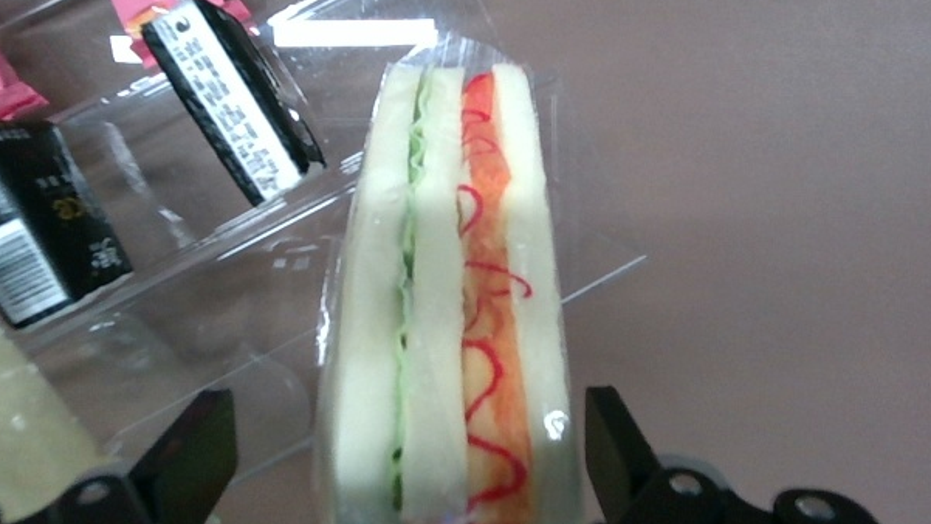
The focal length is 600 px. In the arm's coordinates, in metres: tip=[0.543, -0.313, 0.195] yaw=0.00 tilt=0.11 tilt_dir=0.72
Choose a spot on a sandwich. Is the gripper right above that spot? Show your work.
Sandwich: pixel (448, 455)
Spot straight below the gripper: (415, 393)
Error right in the picture ≈ 0.006 m
Error up in the picture ≈ 0.003 m
Picture right, in the arm's axes = (cos(yaw), sin(yaw)) = (cos(0.00), sin(0.00)) = (1.000, 0.000)
Picture up, in the arm's axes = (-sin(yaw), cos(yaw)) = (0.000, 1.000)
Move = error right * picture right + error up * picture up = 0.006 * (1.000, 0.000) + 0.003 * (0.000, 1.000) = (0.006, 0.003) m
Goal = tip + move = (0.543, -0.313) + (0.006, 0.003) = (0.549, -0.310) m
Length of the move = sqrt(0.006^2 + 0.003^2) = 0.007 m
Lined up (within 0.02 m)? 0.007 < 0.02, so yes
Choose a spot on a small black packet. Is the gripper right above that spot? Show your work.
Small black packet: pixel (31, 230)
Spot straight below the gripper: (415, 393)
Error right in the picture ≈ -0.130 m
Error up in the picture ≈ 0.039 m
Picture right, in the arm's axes = (cos(yaw), sin(yaw)) = (cos(0.00), sin(0.00)) = (1.000, 0.000)
Picture up, in the arm's axes = (-sin(yaw), cos(yaw)) = (0.000, 1.000)
Move = error right * picture right + error up * picture up = -0.130 * (1.000, 0.000) + 0.039 * (0.000, 1.000) = (-0.130, 0.039) m
Goal = tip + move = (0.543, -0.313) + (-0.130, 0.039) = (0.413, -0.274) m
Length of the move = sqrt((-0.130)^2 + 0.039^2) = 0.136 m
Lined up (within 0.02 m)? 0.136 >= 0.02, so no
